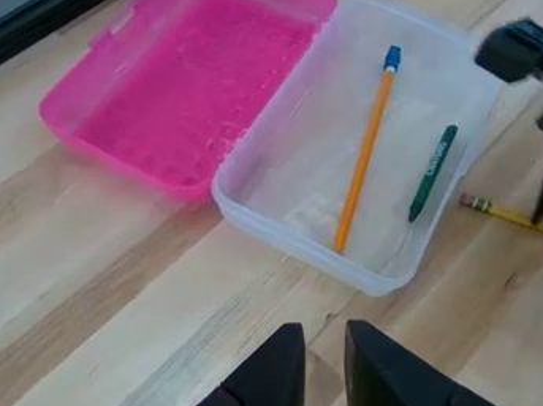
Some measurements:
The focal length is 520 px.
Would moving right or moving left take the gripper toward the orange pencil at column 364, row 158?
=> right
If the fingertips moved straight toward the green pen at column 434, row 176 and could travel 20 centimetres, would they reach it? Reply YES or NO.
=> NO
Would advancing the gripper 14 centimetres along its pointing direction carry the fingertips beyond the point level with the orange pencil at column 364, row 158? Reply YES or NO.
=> NO
